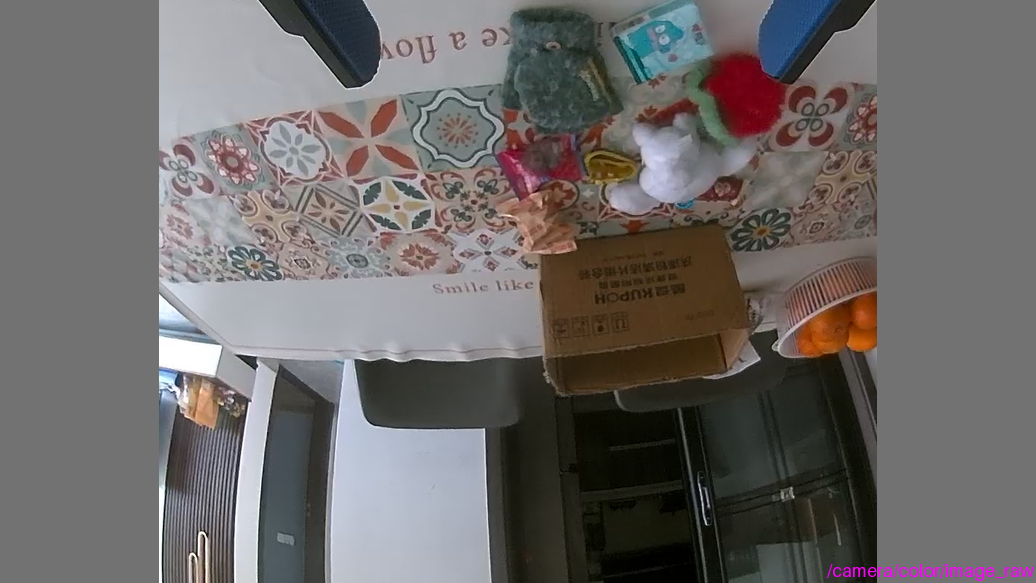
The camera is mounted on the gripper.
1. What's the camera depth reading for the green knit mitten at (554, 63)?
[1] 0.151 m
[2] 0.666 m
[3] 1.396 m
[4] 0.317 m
4
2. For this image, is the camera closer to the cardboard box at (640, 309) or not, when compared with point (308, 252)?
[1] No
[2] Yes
2
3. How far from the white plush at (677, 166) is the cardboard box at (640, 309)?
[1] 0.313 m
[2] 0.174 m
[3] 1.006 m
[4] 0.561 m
2
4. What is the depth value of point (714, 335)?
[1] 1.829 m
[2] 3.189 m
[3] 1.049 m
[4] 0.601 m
4
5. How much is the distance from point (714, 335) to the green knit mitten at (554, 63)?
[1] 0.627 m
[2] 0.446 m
2
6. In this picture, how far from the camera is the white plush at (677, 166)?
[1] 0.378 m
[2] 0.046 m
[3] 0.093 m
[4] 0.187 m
1
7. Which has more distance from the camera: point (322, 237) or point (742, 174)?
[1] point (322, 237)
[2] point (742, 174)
1
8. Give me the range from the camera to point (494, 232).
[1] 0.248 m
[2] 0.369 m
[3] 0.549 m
3
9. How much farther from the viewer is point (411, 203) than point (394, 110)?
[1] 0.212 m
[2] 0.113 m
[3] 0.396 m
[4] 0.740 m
2
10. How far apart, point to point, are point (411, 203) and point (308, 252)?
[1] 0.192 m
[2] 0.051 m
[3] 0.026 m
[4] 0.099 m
1
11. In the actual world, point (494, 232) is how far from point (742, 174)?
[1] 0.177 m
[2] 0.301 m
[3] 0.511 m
2
